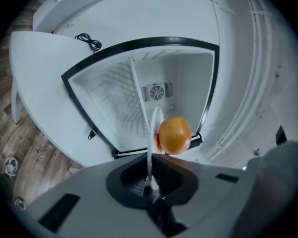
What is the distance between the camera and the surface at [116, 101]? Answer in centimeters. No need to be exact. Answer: I'd estimate 39 cm.
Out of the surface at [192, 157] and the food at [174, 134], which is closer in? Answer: The food at [174, 134] is closer to the camera.
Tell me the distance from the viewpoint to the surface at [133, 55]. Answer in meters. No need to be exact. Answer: 0.14 m.
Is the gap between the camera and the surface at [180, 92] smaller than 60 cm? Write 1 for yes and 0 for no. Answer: 1
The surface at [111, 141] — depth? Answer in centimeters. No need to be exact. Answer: Estimated at 30 cm.
